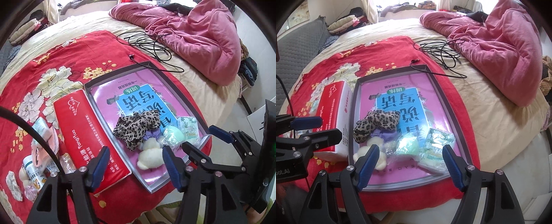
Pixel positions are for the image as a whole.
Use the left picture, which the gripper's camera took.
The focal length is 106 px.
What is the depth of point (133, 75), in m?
0.307
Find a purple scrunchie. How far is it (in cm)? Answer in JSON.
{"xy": [151, 135], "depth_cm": 21.2}
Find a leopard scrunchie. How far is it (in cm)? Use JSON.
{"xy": [136, 127], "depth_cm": 19.1}
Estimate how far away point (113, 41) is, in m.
0.401
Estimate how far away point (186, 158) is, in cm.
22.5
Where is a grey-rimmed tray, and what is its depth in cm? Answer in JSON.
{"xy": [117, 74], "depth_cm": 28.8}
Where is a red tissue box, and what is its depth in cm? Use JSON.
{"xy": [82, 130], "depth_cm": 14.8}
